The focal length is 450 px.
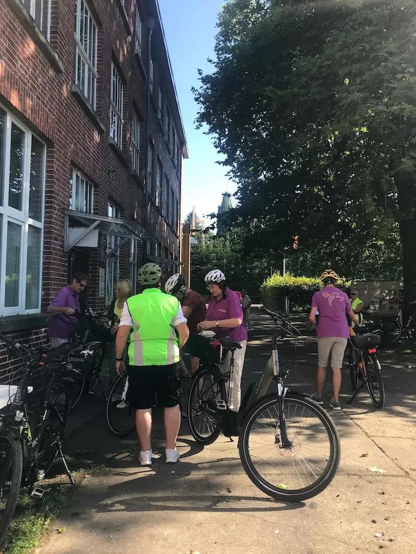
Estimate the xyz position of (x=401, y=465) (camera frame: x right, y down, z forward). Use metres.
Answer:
(1.68, 1.64, 3.92)

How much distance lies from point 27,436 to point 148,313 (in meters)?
1.23

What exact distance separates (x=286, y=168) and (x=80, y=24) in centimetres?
664

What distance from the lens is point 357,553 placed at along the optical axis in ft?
8.53

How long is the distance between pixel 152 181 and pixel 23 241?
10517 millimetres

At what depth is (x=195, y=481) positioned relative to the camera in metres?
3.54

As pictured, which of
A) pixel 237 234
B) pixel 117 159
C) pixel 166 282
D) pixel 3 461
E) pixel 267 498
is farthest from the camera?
pixel 237 234

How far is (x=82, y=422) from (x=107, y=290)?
5138 mm

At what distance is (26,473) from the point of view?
9.66ft

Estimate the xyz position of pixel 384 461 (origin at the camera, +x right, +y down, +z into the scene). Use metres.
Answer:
(1.58, 1.64, 4.02)

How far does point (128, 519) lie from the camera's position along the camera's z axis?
2.95m

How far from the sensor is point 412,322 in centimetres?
1098

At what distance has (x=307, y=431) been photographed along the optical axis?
3277 millimetres

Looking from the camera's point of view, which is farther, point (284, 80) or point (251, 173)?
point (251, 173)

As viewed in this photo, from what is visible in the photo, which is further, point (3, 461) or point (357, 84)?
point (357, 84)

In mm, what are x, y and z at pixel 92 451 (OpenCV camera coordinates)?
(-1073, 1623, 4184)

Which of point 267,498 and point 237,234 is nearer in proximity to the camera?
point 267,498

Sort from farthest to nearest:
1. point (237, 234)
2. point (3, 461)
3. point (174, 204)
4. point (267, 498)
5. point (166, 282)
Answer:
point (174, 204)
point (237, 234)
point (166, 282)
point (267, 498)
point (3, 461)

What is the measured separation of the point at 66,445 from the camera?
14.2 ft

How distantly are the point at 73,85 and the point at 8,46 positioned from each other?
2.18 m

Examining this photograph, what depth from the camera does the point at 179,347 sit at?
160 inches

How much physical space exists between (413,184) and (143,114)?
26.5 feet

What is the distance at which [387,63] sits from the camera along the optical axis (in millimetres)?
7867
